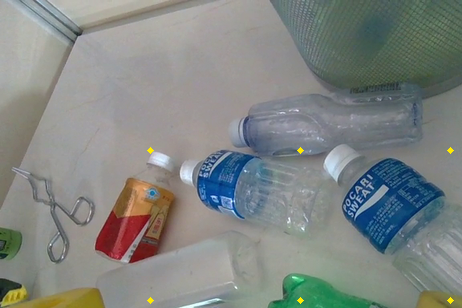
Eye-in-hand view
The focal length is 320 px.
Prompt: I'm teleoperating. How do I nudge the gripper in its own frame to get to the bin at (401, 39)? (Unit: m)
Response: right 0.104, then up 0.069, then forward 0.187

